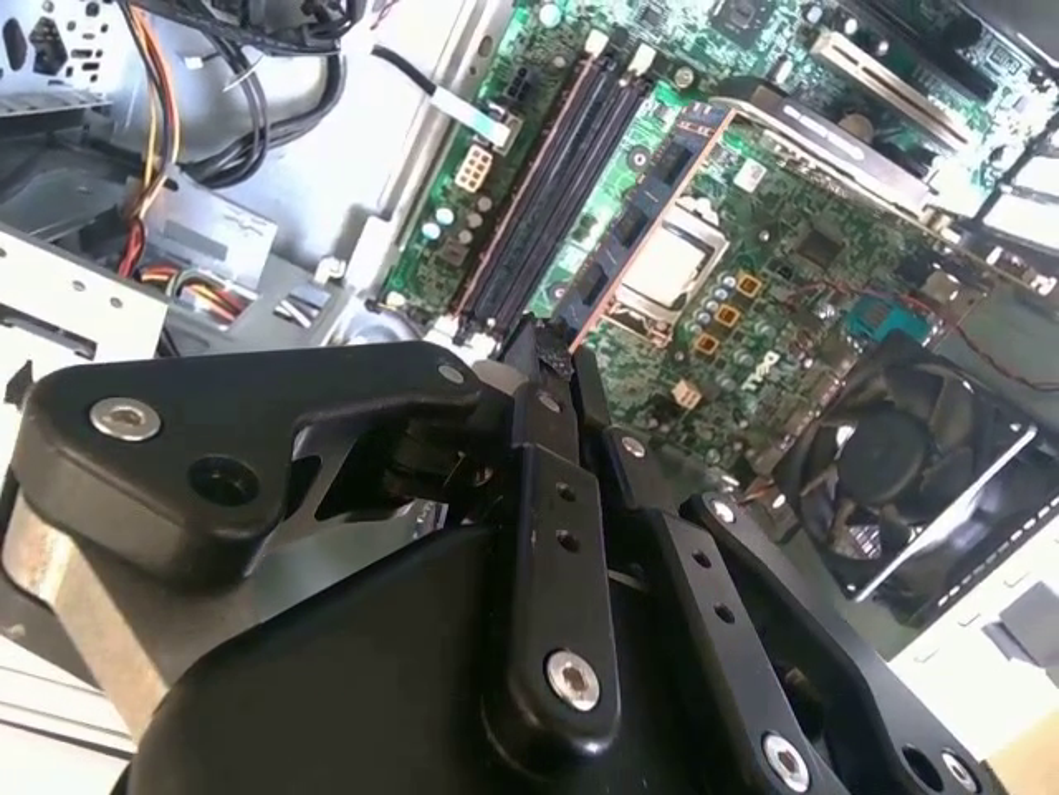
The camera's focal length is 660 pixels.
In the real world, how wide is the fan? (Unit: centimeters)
9.2cm
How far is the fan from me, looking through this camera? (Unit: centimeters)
26.2cm
